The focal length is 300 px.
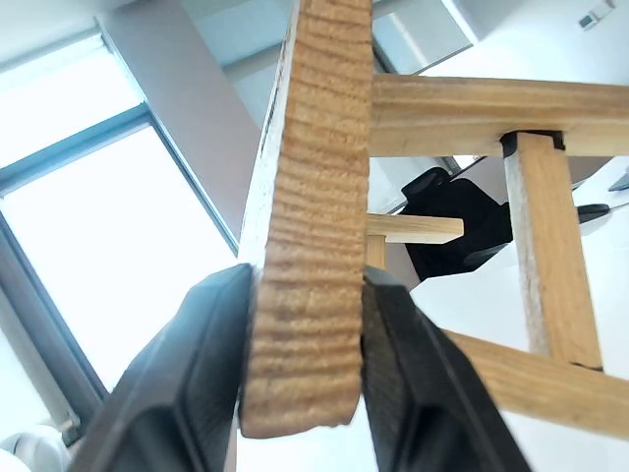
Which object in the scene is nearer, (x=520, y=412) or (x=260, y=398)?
(x=260, y=398)

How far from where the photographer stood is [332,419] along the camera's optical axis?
0.070 meters

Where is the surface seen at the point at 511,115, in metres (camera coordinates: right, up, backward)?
(0.077, 0.052, -0.114)

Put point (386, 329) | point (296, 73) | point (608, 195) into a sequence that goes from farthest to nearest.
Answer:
1. point (608, 195)
2. point (296, 73)
3. point (386, 329)

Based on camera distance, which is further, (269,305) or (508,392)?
(508,392)

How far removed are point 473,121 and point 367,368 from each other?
0.338ft

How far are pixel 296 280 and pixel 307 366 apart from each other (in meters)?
0.020

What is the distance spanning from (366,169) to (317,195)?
17 mm

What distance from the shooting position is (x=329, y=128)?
90mm

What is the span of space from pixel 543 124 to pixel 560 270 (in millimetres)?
57

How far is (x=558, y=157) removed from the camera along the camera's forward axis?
11.7 centimetres

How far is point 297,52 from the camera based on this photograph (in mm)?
94

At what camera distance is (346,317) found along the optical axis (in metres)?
0.074

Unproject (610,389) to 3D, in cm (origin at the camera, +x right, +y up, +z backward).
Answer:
(10.6, -4.8, -10.3)

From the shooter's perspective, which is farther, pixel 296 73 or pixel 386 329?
pixel 296 73

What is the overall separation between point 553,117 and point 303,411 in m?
0.139

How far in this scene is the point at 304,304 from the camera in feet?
0.240

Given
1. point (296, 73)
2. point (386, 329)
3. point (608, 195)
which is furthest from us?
point (608, 195)

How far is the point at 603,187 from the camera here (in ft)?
2.495

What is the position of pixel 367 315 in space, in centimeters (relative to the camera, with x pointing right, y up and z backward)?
(1.4, -1.5, -7.3)

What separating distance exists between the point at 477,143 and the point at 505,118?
13 mm

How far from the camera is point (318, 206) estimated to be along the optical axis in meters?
0.082

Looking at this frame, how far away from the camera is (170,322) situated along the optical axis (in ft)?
0.213
